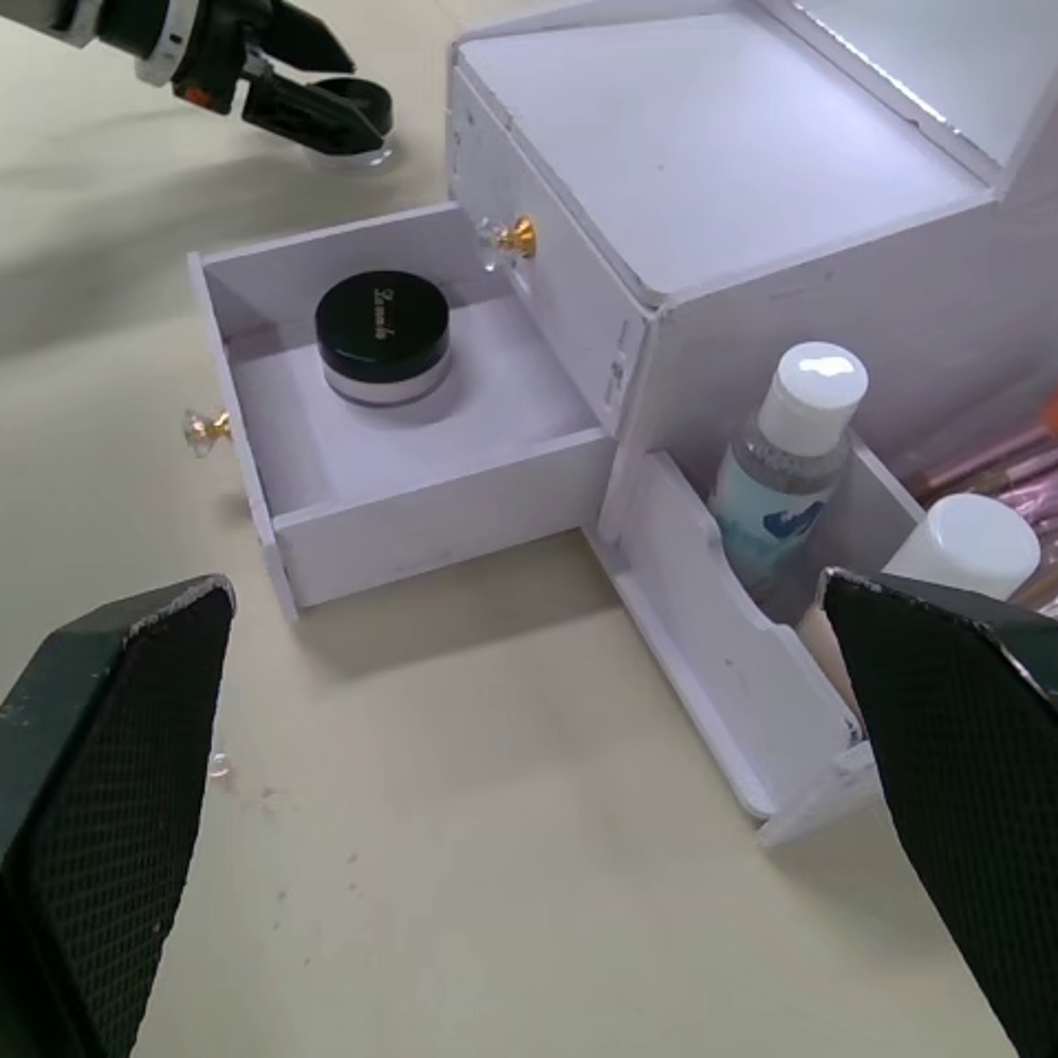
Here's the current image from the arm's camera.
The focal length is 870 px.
(1) With two side-by-side cameras at this spot, which would have the smaller pixel offset between views: the small black round cap near (380, 320) or the white cap near (816, 395)?
Solution: the small black round cap
(2) Would a positive result for the width of the small black round cap near (380, 320) minus the width of the white cap near (816, 395) indicate a calculation mistake?
Solution: no
(3) Would it be wrong to deny that the small black round cap near (380, 320) is to the left of the white cap near (816, 395), from the camera's perspective?
Solution: yes
(4) If a robot correctly reported which side of the white cap near (816, 395) the small black round cap near (380, 320) is on, what did it report, right or left?
Solution: left
